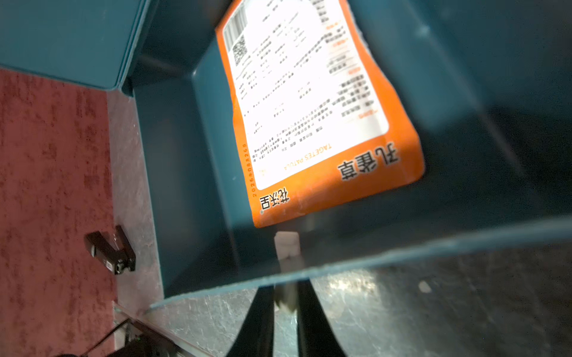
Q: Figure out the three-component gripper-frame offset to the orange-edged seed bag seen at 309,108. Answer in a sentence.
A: The displacement from the fingertips to the orange-edged seed bag in the end-effector frame is 0.014 meters right, 0.069 meters up and 0.055 meters forward.
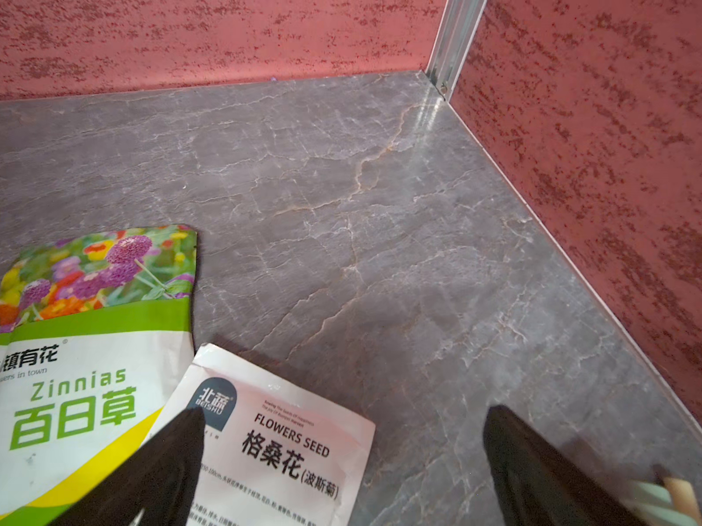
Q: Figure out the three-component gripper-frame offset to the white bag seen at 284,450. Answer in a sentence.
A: The displacement from the fingertips to the white bag seen at 284,450 in the end-effector frame is 0.030 meters left, 0.064 meters down and 0.033 meters forward.
